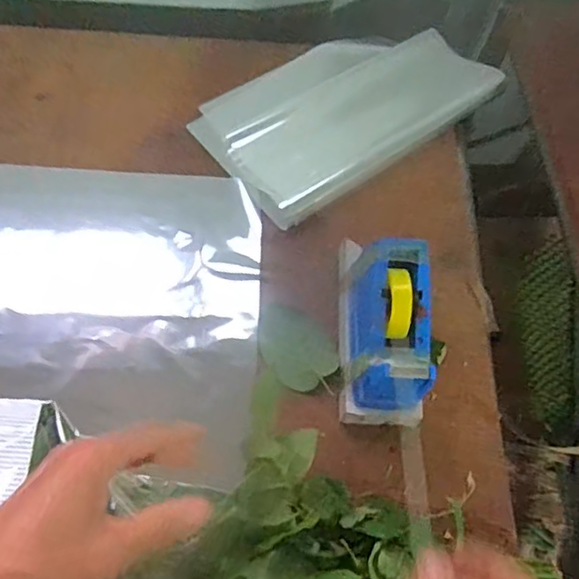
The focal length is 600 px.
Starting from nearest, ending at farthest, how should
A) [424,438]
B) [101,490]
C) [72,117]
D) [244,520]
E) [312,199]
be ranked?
[101,490] < [244,520] < [424,438] < [312,199] < [72,117]

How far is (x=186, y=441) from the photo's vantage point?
37.4cm

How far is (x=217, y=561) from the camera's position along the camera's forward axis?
421mm

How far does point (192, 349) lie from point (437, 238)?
0.918ft

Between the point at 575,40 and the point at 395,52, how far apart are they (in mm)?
248

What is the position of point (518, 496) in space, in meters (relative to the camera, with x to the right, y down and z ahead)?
(0.350, 0.316, 0.922)

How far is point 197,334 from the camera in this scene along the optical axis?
0.577 m

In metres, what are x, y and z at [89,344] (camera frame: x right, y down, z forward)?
(-0.187, 0.051, 0.562)

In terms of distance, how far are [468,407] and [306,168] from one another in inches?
11.57

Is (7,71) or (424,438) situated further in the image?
(7,71)

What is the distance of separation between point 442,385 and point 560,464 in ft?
1.490

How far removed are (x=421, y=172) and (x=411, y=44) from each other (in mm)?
172

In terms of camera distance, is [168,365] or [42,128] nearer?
[168,365]

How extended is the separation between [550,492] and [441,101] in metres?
0.601

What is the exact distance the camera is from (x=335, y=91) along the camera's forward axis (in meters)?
0.691

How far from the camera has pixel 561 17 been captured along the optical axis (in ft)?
2.528

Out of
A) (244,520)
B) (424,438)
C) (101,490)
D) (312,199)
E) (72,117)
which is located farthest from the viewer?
(72,117)

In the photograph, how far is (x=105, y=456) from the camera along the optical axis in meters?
0.324

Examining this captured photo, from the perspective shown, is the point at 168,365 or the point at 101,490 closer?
the point at 101,490

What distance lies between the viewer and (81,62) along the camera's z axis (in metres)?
0.690

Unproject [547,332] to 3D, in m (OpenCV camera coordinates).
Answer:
(0.417, 0.069, 0.973)

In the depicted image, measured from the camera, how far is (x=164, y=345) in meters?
0.571

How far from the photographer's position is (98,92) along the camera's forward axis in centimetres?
69.7
